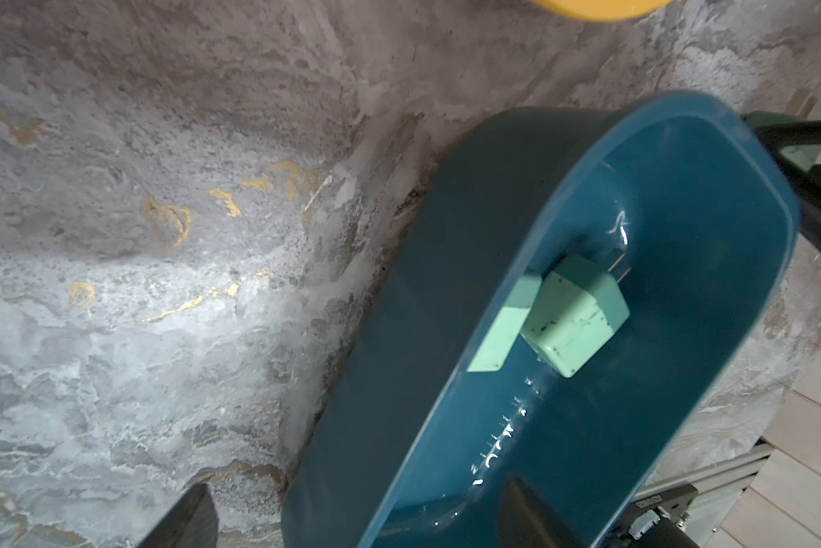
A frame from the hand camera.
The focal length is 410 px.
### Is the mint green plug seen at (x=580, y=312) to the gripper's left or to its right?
right

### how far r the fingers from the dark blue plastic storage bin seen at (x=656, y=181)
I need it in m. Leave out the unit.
0.175

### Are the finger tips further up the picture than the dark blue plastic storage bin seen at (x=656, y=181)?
no

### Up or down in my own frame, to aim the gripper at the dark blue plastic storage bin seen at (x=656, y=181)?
up

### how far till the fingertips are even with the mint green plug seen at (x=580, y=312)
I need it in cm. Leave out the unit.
9.4

